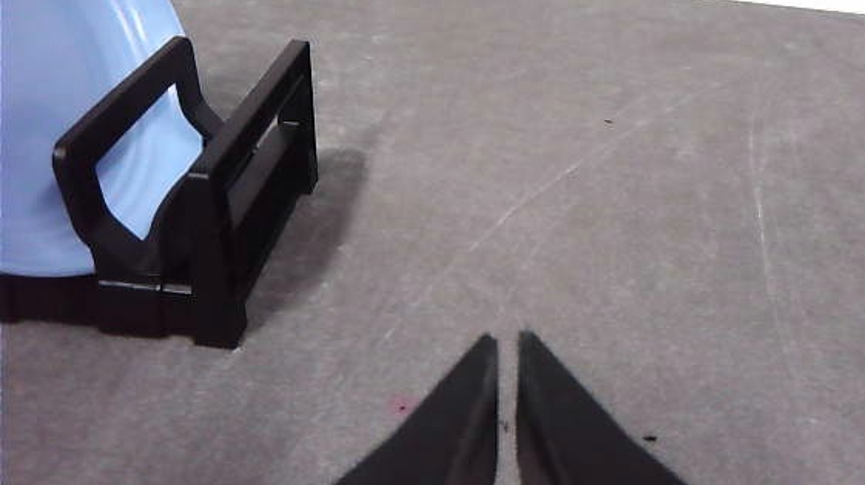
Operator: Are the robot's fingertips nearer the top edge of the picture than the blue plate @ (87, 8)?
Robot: No
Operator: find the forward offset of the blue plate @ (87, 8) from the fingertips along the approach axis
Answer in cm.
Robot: Roughly 23.4 centimeters
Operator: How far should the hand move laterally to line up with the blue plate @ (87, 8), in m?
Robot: Left 0.197 meters
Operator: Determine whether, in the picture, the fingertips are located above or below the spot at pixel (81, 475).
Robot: Above
